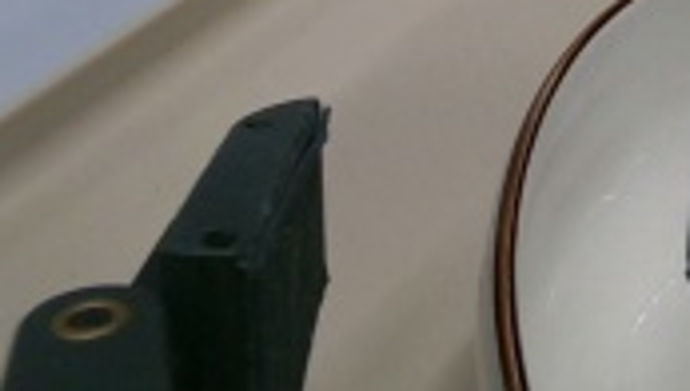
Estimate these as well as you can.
Estimate the camera's range to the spot at (73,93).
Answer:
roughly 0.167 meters
distance camera the tray at (416,13)
Answer:
roughly 0.189 meters
In this picture, how far from the camera is the spot at (129,337)?
Answer:
roughly 0.069 meters
